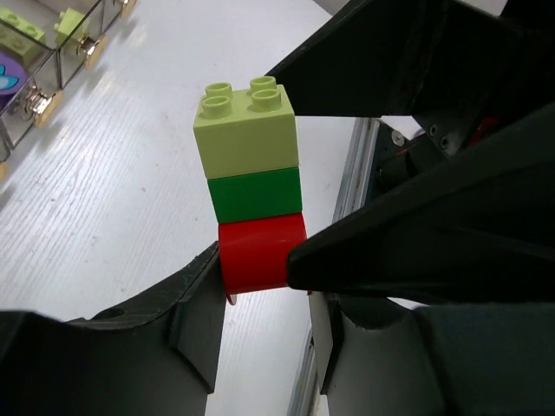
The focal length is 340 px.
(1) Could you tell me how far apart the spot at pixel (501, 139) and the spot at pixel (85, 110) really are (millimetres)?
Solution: Roughly 389 mm
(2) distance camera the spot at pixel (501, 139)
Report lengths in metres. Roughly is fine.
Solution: Roughly 0.06 m
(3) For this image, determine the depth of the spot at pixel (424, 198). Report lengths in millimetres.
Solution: Roughly 67 mm
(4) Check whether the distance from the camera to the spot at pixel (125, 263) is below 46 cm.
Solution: Yes
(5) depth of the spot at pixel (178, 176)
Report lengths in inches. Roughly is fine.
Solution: Roughly 15 in
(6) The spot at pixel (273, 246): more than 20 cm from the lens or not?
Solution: No
